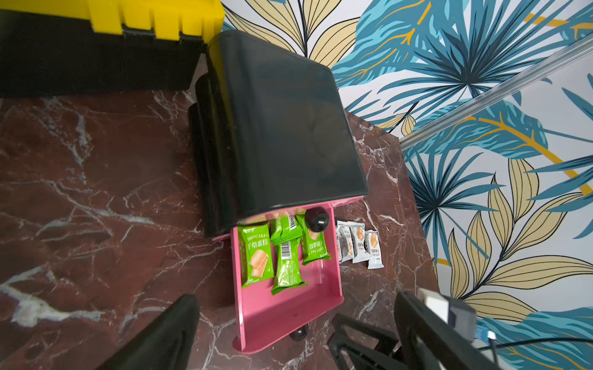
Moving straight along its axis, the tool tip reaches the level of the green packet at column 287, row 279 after 15 centimetres.
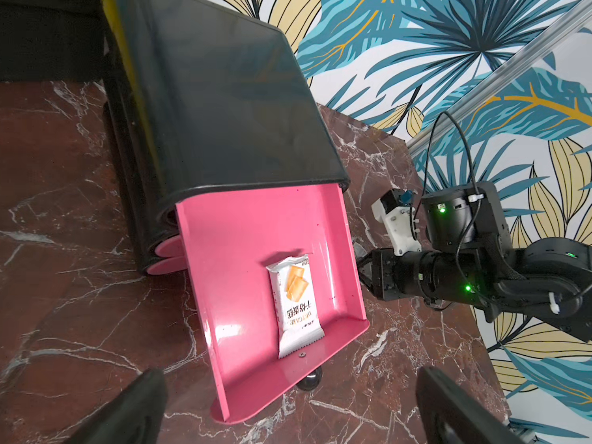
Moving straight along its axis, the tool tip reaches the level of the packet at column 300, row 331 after 13 centimetres.
